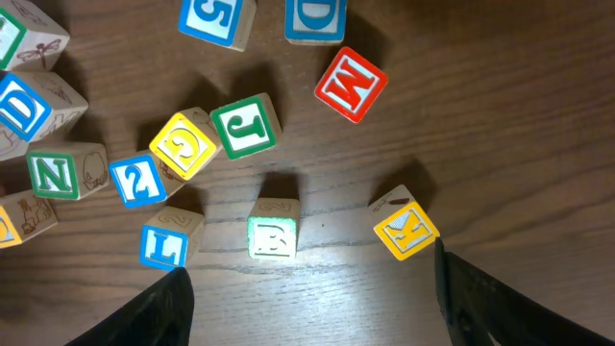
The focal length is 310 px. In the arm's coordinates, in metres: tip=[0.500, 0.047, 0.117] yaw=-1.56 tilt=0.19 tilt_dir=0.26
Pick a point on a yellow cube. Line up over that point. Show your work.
Yellow cube: pixel (186, 144)
Going straight down, the gripper lands at: (314, 179)
Error right in the picture ≈ -0.073 m
Error up in the picture ≈ 0.028 m
Picture right, in the arm's axes = (cos(yaw), sin(yaw)) = (cos(-1.56), sin(-1.56)) = (0.011, -1.000)
Picture up, in the arm's axes = (-sin(yaw), cos(yaw)) = (1.000, 0.011)
Move = error right × picture right + error up × picture up = -0.073 × (0.011, -1.000) + 0.028 × (1.000, 0.011) = (0.027, 0.073) m
New position = tip + move = (0.500, 0.047) + (0.027, 0.073) = (0.527, 0.120) m
Distance to move = √(0.027² + 0.073²) = 0.078 m
Lined up before the move (within 0.02 m)? 0.078 ≥ 0.02, so no
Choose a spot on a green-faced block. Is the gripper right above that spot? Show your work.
Green-faced block: pixel (246, 123)
Going straight down, the gripper lands at: (314, 179)
Error right in the picture ≈ -0.038 m
Error up in the picture ≈ 0.040 m
Picture right, in the arm's axes = (cos(yaw), sin(yaw)) = (cos(-1.56), sin(-1.56)) = (0.011, -1.000)
Picture up, in the arm's axes = (-sin(yaw), cos(yaw)) = (1.000, 0.011)
Move = error right × picture right + error up × picture up = -0.038 × (0.011, -1.000) + 0.040 × (1.000, 0.011) = (0.040, 0.038) m
New position = tip + move = (0.500, 0.047) + (0.040, 0.038) = (0.540, 0.085) m
Distance to move = √(0.040² + 0.038²) = 0.055 m
Lined up (within 0.02 m)? 0.055 ≥ 0.02, so no
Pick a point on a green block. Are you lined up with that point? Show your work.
Green block: pixel (50, 166)
Going straight down, the gripper lands at: (314, 179)
Error right in the picture ≈ -0.161 m
Error up in the picture ≈ 0.014 m
Picture right, in the arm's axes = (cos(yaw), sin(yaw)) = (cos(-1.56), sin(-1.56)) = (0.011, -1.000)
Picture up, in the arm's axes = (-sin(yaw), cos(yaw)) = (1.000, 0.011)
Move = error right × picture right + error up × picture up = -0.161 × (0.011, -1.000) + 0.014 × (1.000, 0.011) = (0.012, 0.161) m
New position = tip + move = (0.500, 0.047) + (0.012, 0.161) = (0.512, 0.208) m
Distance to move = √(0.012² + 0.161²) = 0.161 m
Lined up (within 0.02 m)? 0.161 ≥ 0.02, so no
